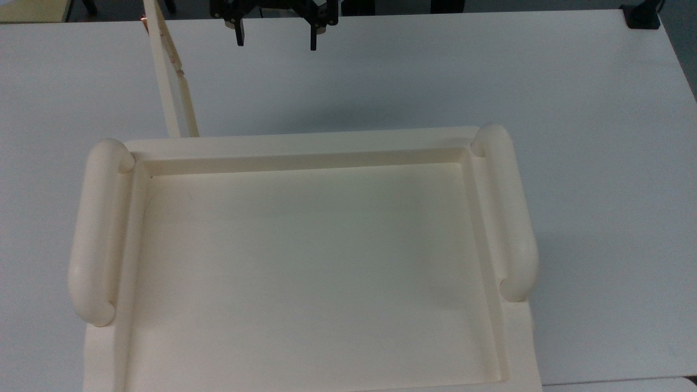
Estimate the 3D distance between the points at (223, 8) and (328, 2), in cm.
12.7
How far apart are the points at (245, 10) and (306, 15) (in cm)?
7.2
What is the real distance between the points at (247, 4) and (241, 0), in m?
0.015
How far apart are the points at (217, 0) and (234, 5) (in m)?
0.031
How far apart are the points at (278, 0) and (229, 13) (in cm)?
6.6
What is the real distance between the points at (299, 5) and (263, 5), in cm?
4.4
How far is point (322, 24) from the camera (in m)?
0.603
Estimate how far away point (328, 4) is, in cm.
57.0
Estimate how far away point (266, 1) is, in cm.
56.8
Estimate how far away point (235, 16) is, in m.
0.583
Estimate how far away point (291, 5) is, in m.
0.566
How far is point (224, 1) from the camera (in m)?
0.587
